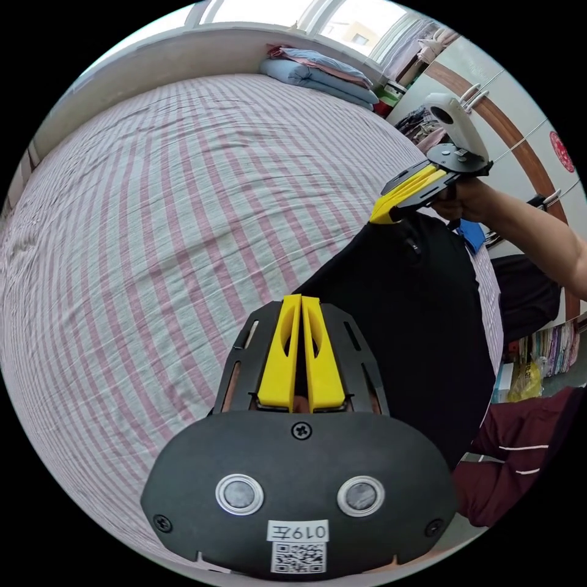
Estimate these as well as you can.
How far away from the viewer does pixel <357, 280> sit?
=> Roughly 25.9 centimetres from the viewpoint.
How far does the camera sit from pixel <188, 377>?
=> Somewhere near 15.0 centimetres.
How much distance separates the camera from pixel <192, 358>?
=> Pixel <192, 358> sits about 15.7 centimetres away.
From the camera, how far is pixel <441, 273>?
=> Looks like 32.6 centimetres.
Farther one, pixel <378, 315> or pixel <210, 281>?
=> That's pixel <378, 315>.
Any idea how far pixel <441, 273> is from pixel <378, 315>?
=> Approximately 23.9 centimetres.
